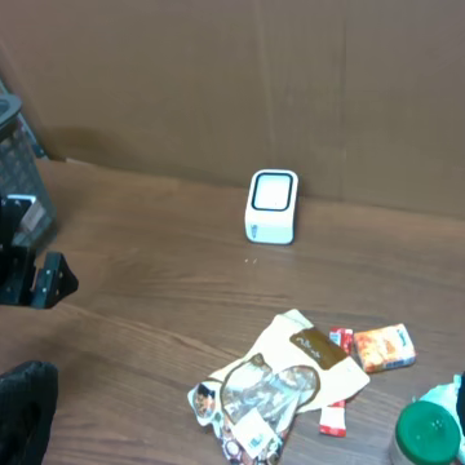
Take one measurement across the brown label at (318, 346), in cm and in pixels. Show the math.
Actual size ≈ 6.5 cm
Endpoints: (301, 332), (336, 362)
Size in the image = √((336 - 301)² + (362 - 332)²) = 46 px
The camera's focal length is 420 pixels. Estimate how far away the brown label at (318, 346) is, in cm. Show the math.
Depth = focal length · actual size / size in the image = 420 · 6.5 / 46 = 59.3 cm
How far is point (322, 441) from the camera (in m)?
0.54
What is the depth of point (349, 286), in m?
0.70
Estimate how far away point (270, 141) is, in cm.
82.6
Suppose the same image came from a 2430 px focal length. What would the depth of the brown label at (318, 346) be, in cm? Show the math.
Depth = focal length · actual size / size in the image = 2430 · 6.5 / 46 = 343.4 cm
